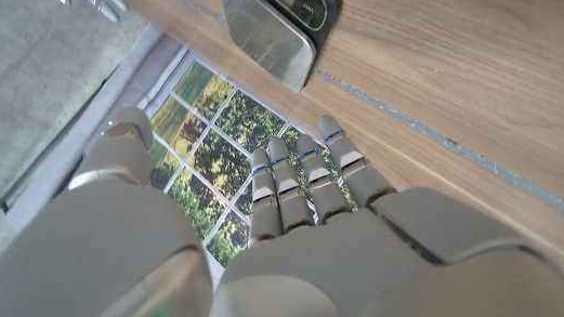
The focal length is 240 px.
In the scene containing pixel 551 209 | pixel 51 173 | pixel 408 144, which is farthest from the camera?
pixel 51 173

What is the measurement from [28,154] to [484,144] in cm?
115.3

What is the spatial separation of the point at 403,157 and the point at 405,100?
110 mm

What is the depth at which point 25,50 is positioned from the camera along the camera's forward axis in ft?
2.619

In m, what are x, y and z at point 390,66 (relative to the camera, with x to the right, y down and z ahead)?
(0.100, -0.078, 0.233)

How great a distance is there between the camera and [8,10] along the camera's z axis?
31.35 inches

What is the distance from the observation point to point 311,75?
34.7cm

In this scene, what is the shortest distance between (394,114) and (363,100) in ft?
0.133

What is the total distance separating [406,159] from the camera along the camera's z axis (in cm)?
33.9

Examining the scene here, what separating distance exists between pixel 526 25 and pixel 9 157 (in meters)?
1.203

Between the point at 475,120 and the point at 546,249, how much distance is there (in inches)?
7.58

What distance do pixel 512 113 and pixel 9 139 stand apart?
1.213m

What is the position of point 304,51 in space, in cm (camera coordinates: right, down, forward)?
(2.5, -10.9, 27.7)

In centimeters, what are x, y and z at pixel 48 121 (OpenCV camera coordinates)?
(-77.5, -11.1, 78.6)

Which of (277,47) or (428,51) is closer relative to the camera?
(428,51)

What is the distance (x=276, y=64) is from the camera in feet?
1.096

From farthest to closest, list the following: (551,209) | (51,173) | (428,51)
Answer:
(51,173)
(551,209)
(428,51)

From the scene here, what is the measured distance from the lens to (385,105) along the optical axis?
0.925 feet

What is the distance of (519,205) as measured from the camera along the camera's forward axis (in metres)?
0.254

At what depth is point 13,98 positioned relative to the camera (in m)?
0.782

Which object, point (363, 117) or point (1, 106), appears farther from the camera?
point (1, 106)

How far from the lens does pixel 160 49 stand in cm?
77.8

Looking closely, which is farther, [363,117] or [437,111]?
[363,117]
